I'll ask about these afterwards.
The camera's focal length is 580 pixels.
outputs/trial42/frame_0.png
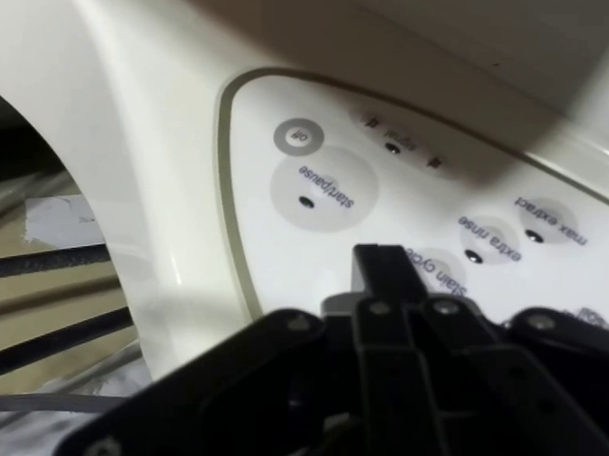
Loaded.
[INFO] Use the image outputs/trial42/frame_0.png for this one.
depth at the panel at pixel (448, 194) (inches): 8.0
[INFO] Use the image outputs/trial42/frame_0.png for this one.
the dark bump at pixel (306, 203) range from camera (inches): 7.9
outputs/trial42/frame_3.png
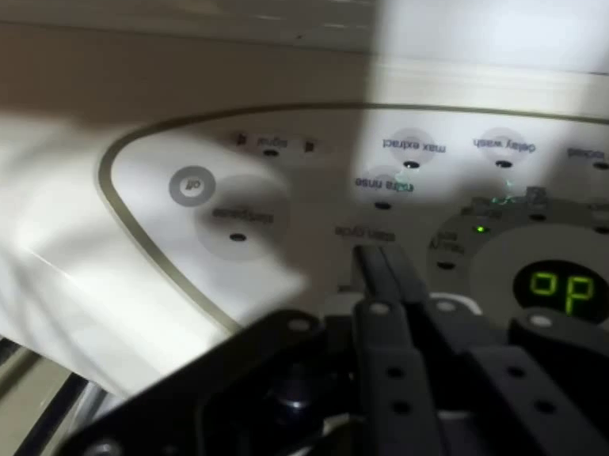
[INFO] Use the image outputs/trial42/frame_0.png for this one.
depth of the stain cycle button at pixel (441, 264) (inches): 7.4
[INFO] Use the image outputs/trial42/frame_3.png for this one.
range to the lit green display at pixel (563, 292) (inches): 8.2
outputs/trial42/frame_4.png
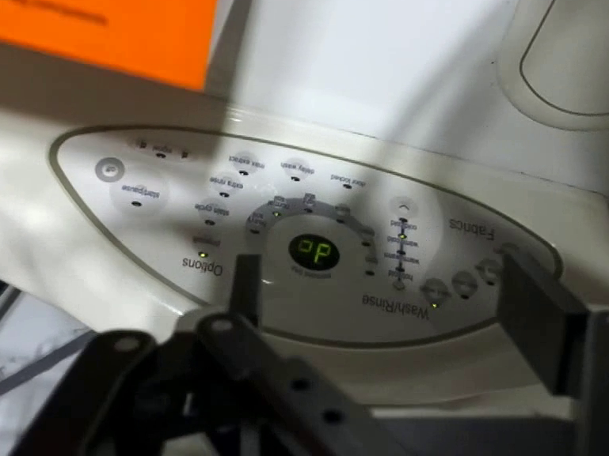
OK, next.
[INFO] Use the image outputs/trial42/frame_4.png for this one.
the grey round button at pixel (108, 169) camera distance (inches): 14.7
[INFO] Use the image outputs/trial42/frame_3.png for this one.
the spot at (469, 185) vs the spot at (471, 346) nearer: spot at (471, 346)
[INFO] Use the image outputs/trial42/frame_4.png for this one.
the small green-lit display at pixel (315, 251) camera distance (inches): 15.1
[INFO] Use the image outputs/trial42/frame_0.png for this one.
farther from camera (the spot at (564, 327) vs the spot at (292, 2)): spot at (292, 2)
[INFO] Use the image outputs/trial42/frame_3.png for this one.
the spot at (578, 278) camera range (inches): 8.3
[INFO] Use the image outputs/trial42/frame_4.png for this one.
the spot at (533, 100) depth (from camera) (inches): 16.4
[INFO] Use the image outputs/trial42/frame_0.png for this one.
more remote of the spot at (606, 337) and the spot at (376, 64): spot at (376, 64)
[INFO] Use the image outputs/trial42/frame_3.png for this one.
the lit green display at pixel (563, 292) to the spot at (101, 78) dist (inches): 8.3
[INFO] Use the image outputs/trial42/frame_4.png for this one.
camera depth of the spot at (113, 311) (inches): 14.1
